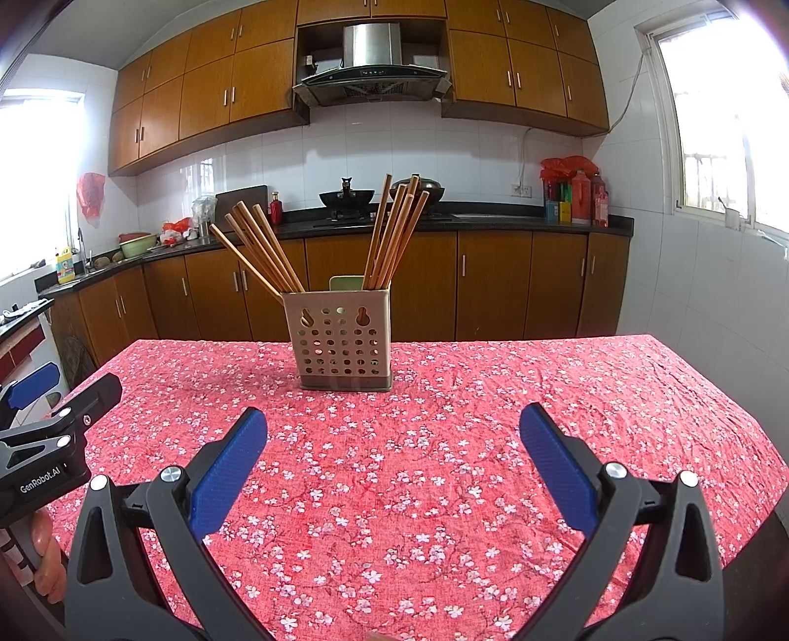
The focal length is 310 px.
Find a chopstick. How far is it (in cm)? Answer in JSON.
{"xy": [223, 239], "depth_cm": 31.0}
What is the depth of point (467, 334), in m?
1.632
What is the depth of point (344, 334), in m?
0.369
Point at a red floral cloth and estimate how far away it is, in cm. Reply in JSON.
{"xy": [404, 513], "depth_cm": 22.3}
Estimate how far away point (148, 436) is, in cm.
27.9
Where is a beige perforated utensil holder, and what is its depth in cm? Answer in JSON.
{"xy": [340, 330], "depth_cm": 36.6}
